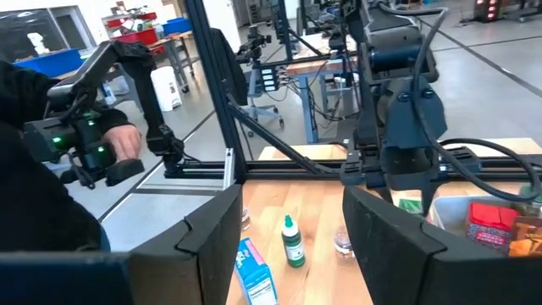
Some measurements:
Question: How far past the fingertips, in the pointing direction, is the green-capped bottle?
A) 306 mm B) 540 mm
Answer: A

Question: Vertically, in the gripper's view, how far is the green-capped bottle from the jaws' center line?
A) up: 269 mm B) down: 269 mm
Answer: B

